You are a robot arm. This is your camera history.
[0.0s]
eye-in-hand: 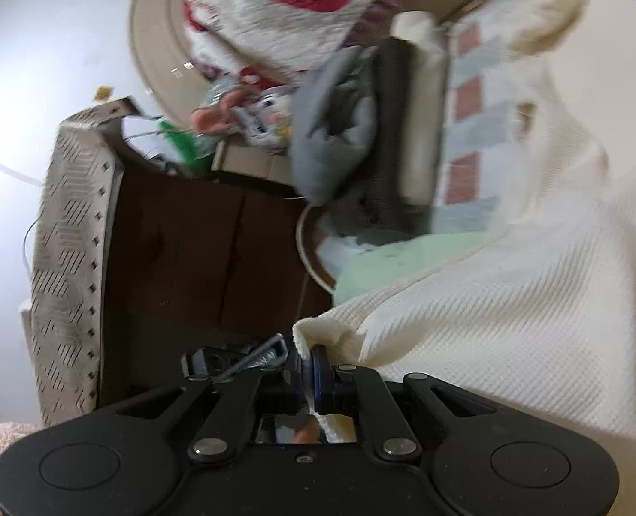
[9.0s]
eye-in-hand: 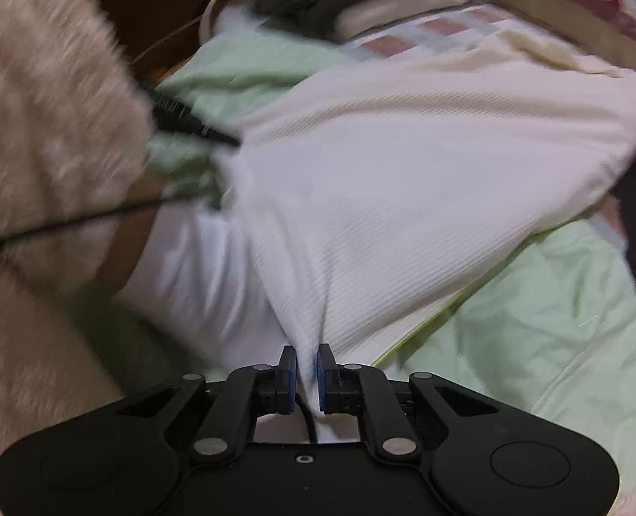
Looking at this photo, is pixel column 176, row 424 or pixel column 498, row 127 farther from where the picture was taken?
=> Of pixel column 176, row 424 and pixel column 498, row 127, the one farther from the camera is pixel column 498, row 127.
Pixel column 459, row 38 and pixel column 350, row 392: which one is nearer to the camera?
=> Of pixel column 459, row 38 and pixel column 350, row 392, the lower depth value goes to pixel column 350, row 392.
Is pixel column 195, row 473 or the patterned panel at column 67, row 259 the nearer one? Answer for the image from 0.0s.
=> Of the two, pixel column 195, row 473 and the patterned panel at column 67, row 259, the one nearest the camera is pixel column 195, row 473.
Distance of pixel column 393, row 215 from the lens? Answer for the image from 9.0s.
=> Measured from the camera, pixel column 393, row 215 is 196 mm away.
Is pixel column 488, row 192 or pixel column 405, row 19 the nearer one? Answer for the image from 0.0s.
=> When pixel column 488, row 192 and pixel column 405, row 19 are compared by distance to the camera, the closer is pixel column 488, row 192.
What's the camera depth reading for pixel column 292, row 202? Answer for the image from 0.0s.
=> Along the camera's viewing axis, pixel column 292, row 202 is 812 mm out.
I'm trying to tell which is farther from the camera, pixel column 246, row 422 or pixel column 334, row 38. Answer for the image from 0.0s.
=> Comparing pixel column 246, row 422 with pixel column 334, row 38, the object at greater depth is pixel column 334, row 38.
